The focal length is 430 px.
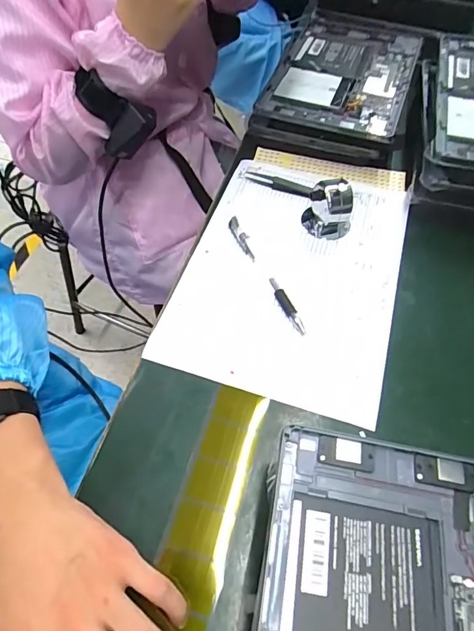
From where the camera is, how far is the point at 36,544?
251mm

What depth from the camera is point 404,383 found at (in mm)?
378

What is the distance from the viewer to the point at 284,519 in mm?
263

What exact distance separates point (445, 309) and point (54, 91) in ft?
1.61

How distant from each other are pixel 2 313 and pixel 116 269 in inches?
15.99

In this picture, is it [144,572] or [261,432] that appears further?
[261,432]

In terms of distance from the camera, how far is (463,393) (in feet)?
1.23

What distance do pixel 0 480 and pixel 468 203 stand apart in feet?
1.62

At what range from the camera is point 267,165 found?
52.5 centimetres

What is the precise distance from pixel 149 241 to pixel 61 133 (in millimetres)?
214

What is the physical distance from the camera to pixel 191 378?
0.37 meters

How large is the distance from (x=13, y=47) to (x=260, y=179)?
293mm

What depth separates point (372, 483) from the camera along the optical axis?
27.8cm

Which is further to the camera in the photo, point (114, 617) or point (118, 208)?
point (118, 208)

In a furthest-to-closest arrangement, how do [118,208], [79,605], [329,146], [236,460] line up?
[118,208] > [329,146] > [236,460] > [79,605]

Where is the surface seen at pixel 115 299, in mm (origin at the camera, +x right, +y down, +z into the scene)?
(-356, -47, 1250)

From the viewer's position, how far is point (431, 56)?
1.875ft

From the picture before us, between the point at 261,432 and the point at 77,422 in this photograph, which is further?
the point at 77,422

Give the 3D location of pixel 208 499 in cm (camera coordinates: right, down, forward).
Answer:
(-2.1, 13.5, 31.3)

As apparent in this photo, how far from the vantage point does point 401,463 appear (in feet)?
0.93

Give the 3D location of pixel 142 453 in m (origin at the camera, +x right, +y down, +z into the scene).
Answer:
(-0.074, 0.109, 0.336)

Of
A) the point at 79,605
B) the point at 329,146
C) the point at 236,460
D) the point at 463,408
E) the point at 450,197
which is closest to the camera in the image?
the point at 79,605

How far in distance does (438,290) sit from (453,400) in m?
0.13
